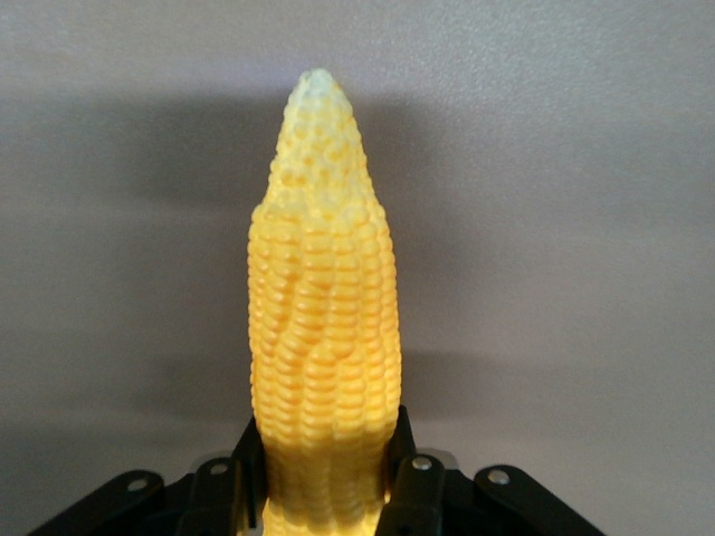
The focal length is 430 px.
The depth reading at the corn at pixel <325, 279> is 0.107 m.
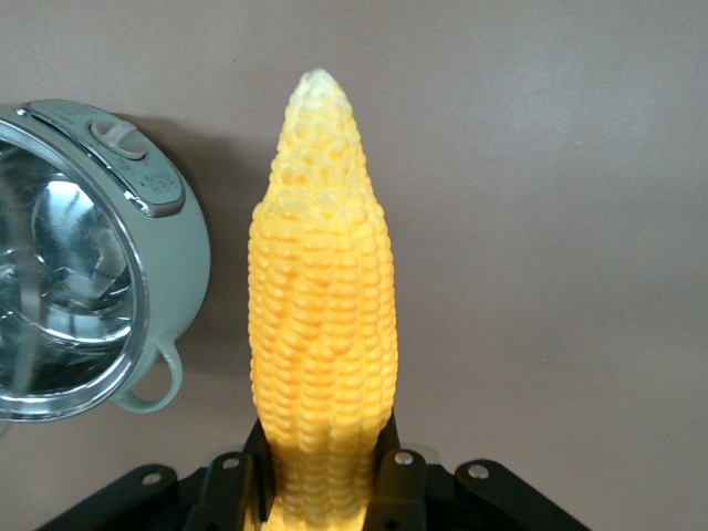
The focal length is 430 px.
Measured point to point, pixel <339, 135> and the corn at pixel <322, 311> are 0.043 m apart.
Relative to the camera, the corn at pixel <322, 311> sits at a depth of 0.104 m.
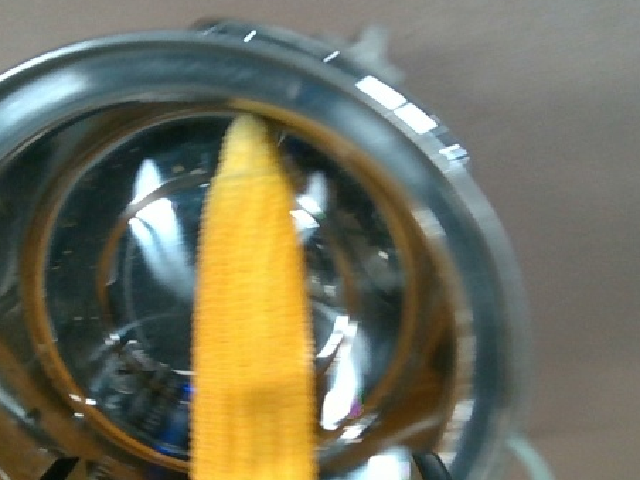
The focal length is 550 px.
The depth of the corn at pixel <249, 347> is 0.219 m.
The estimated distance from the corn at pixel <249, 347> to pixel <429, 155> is 0.104 m.
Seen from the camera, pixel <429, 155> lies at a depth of 0.177 m.
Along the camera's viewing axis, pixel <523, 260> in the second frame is 0.412 m out.
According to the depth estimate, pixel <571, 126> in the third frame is 0.303 m from the camera.
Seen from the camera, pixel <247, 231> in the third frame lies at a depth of 0.218 m.
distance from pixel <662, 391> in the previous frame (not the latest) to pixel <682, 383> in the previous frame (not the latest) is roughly 0.020 m
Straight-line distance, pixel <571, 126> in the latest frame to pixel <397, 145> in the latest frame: 0.169 m.
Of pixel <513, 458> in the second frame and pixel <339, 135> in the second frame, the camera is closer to pixel <339, 135> in the second frame.
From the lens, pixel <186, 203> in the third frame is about 0.276 m away.
